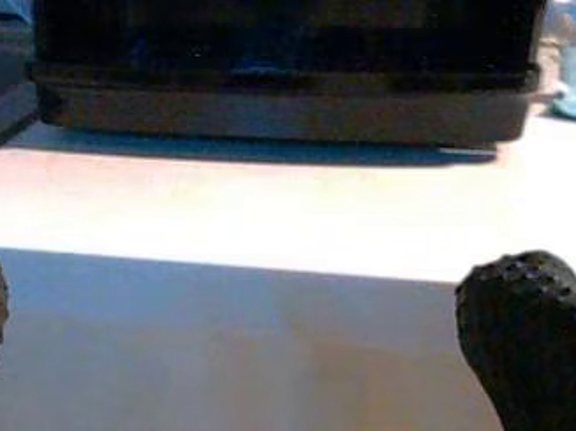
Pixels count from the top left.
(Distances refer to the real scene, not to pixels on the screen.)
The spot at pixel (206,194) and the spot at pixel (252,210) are 3.0 centimetres apart.
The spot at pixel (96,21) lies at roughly 41.1 centimetres from the camera.
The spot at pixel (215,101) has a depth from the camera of 38.9 centimetres.
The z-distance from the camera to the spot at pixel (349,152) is 41.1 centimetres.
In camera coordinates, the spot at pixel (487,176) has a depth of 38.7 centimetres.
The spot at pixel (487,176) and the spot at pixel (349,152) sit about 7.5 centimetres from each other.
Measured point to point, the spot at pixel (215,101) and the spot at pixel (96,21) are 9.4 centimetres apart.
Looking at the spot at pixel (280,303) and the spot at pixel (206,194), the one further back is the spot at pixel (206,194).
